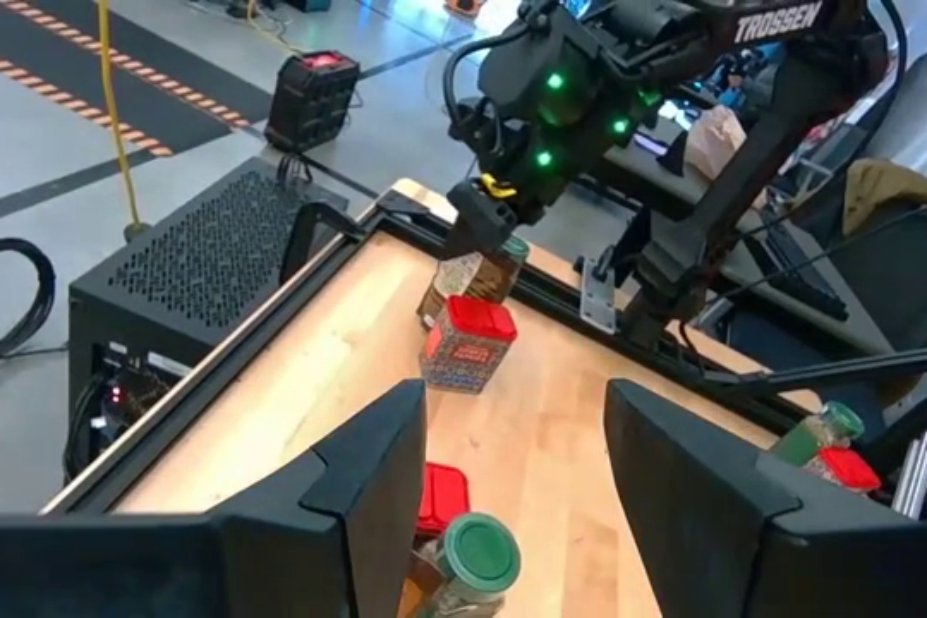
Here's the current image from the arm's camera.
Operator: how far till the fingertips are even with the green-lidded jar @ (478, 551)
Robot: around 13 cm
Operator: In gripper terms, how much left/right and up/down until the tool tip points at the green-lidded jar @ (478, 551)?
Robot: left: 0 cm and down: 16 cm
